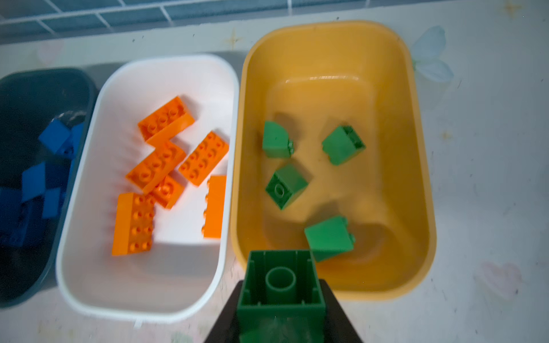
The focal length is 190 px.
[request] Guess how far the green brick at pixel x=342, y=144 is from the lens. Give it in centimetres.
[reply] 20.8 centimetres
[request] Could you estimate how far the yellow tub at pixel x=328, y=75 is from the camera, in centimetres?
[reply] 25.1 centimetres
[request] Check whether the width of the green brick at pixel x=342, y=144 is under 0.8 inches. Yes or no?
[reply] no
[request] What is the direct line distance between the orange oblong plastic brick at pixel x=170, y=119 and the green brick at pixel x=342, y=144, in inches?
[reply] 8.6 inches
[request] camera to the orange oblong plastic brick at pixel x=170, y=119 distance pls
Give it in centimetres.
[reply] 25.2 centimetres
